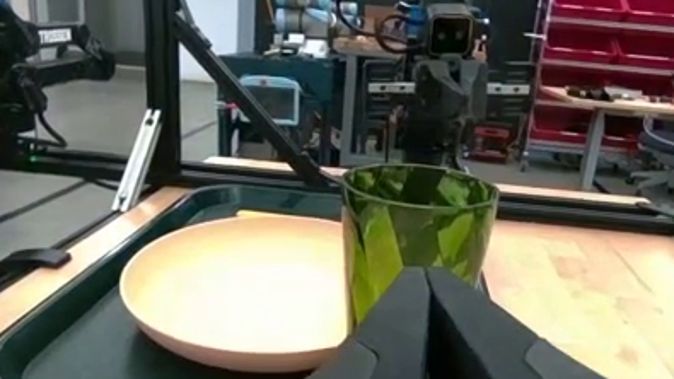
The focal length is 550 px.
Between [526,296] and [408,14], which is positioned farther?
[408,14]

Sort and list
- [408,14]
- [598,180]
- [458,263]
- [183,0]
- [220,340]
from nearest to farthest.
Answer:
[458,263], [220,340], [408,14], [183,0], [598,180]

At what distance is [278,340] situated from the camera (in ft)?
1.38

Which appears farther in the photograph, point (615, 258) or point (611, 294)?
point (615, 258)

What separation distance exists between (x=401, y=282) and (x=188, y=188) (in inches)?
27.63

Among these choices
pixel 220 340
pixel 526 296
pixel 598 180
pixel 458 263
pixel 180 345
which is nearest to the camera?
pixel 458 263

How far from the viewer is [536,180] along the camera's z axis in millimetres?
3479

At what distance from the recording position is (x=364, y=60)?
262.4 centimetres

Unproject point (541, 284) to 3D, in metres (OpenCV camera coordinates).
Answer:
(0.203, 0.094, 0.536)

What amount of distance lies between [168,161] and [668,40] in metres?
3.71

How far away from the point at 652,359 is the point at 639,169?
386.2 cm

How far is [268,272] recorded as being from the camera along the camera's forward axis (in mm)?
522

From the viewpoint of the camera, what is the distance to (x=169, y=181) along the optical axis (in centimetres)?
76.3

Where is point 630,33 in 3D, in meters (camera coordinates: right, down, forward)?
(1.912, -1.018, 3.492)

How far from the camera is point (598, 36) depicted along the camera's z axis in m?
3.54

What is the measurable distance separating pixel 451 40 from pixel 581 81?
3.45m

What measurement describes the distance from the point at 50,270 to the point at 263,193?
0.27 meters

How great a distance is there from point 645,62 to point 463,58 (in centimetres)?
352.9

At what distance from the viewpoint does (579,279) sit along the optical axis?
21.78 inches

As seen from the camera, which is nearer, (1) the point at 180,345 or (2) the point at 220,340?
(1) the point at 180,345

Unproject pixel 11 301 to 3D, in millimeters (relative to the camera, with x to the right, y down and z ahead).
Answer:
(-262, 90, 457)

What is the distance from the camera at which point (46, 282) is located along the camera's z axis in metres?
0.49

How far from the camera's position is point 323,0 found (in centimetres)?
255.5
